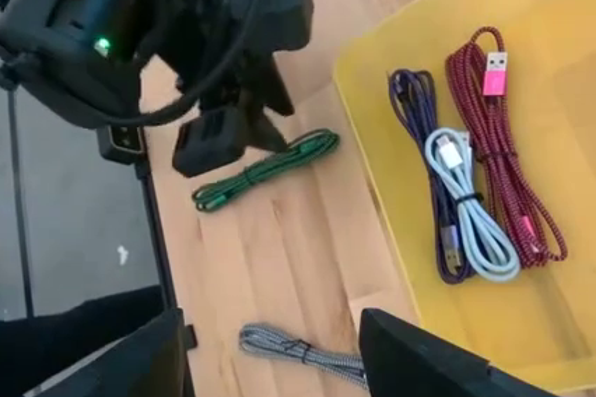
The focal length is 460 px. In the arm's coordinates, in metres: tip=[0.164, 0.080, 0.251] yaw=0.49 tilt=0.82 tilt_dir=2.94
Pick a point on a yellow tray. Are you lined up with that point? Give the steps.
Yellow tray: at (579, 327)
Going straight down, the gripper lands at: (491, 312)
Error right in the picture ≈ 0.048 m
Error up in the picture ≈ -0.010 m
Picture right, in the arm's axes = (cos(yaw), sin(yaw)) = (cos(0.49), sin(0.49)) = (0.882, 0.471)
Picture up, in the arm's axes = (-sin(yaw), cos(yaw)) = (-0.471, 0.882)
Move = error right × picture right + error up × picture up = 0.048 × (0.882, 0.471) + (-0.010) × (-0.471, 0.882) = (0.047, 0.014) m
Target = tip + move = (0.164, 0.080) + (0.047, 0.014) = (0.211, 0.094) m
Length of the move = √(0.047² + 0.014²) = 0.049 m
Lined up (within 0.02 m)? 0.049 ≥ 0.02, so no
